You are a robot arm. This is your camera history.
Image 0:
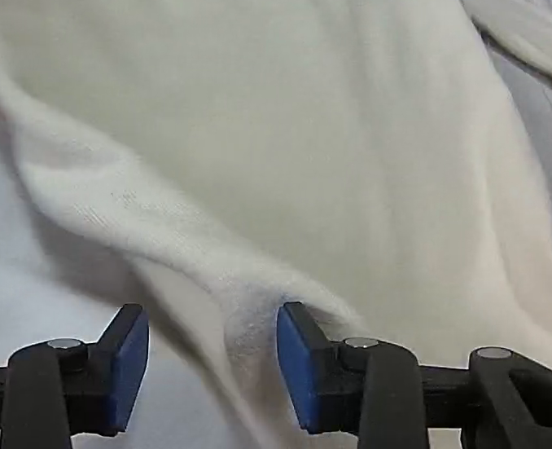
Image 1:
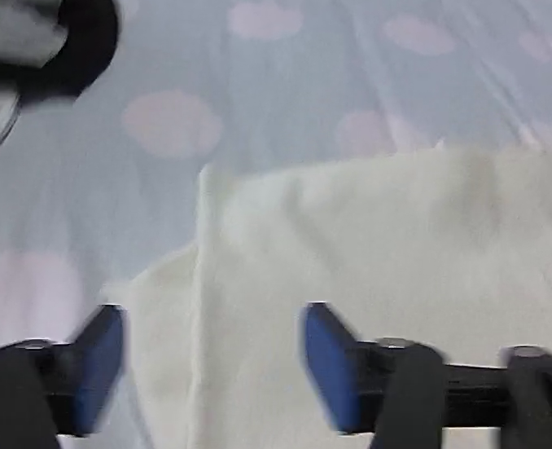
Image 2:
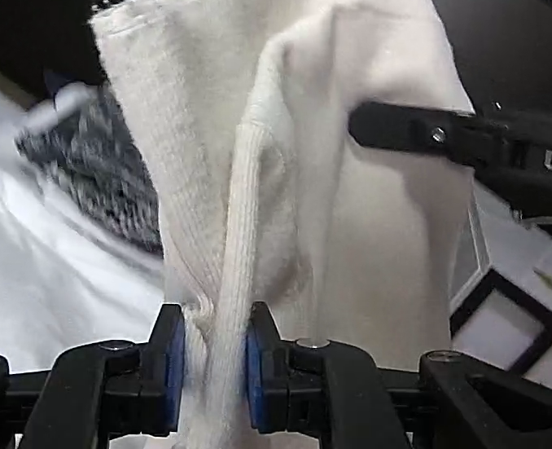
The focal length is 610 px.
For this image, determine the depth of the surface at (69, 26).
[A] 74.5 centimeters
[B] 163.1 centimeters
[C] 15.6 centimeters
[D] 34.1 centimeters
B
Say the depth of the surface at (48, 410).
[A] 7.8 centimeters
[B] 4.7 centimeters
A
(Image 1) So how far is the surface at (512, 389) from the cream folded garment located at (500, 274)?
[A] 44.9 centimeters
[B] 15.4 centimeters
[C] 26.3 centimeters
C
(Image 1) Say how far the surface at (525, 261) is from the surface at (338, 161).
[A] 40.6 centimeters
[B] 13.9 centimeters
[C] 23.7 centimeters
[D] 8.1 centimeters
B
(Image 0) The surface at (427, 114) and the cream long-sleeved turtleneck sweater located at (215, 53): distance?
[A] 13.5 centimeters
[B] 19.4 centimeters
A
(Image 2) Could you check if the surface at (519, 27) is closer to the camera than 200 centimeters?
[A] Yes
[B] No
A
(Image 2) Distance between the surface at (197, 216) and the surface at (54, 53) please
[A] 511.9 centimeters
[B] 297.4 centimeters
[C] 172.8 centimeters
C
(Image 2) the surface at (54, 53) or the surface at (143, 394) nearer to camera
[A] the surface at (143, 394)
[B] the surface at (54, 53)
A
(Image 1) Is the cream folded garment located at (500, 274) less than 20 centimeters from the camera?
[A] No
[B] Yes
A
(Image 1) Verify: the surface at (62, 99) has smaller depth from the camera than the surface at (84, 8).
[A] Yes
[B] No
A
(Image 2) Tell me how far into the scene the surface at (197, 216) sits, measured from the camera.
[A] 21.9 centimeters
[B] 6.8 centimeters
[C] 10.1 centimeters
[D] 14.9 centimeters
D
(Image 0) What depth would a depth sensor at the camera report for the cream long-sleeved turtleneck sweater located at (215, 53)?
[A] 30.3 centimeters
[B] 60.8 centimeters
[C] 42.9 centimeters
A
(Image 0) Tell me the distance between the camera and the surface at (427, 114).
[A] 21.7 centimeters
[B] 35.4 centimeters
B
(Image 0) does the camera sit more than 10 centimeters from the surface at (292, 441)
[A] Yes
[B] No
A
